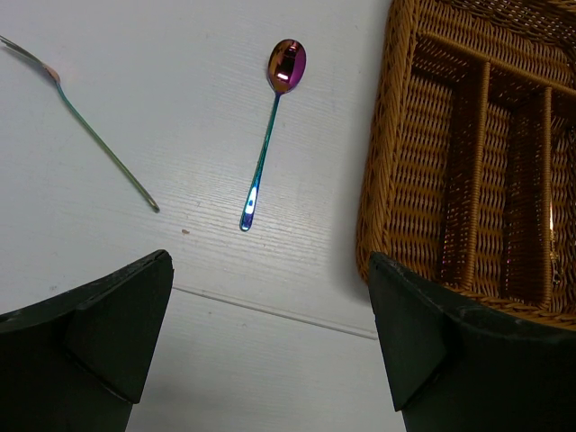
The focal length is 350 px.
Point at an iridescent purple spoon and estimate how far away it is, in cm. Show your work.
Pixel: (286, 65)
Edges: (245, 230), (293, 40)
Size in pixels = sqrt((293 - 245)^2 + (230 - 40)^2) = 196 px
Actual size ≈ 20.8 cm
Distance from the camera = focal length * actual size / size in pixels = 350 * 20.8 / 196 = 37.1 cm
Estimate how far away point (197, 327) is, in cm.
32.6
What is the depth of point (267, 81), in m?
0.385
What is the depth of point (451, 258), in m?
0.366
